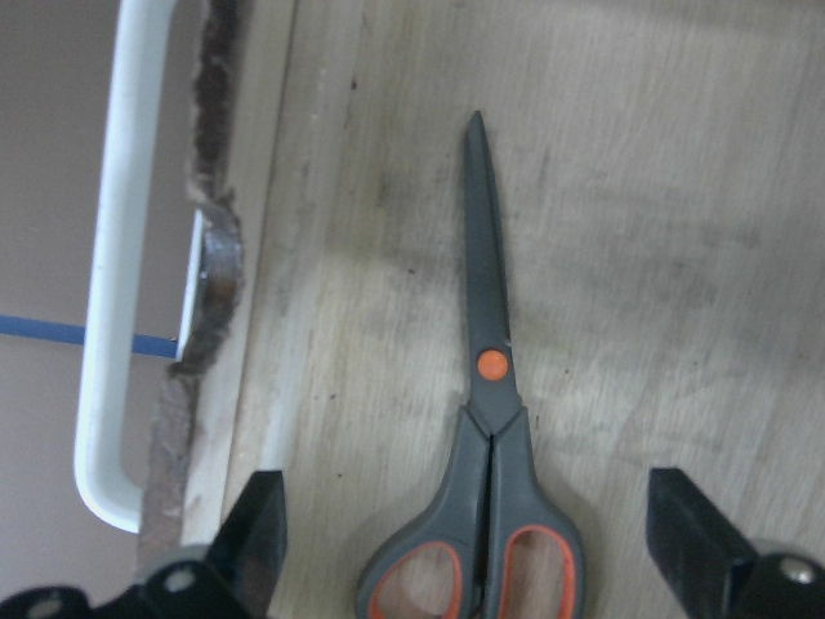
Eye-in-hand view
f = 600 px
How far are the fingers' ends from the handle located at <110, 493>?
10 cm.
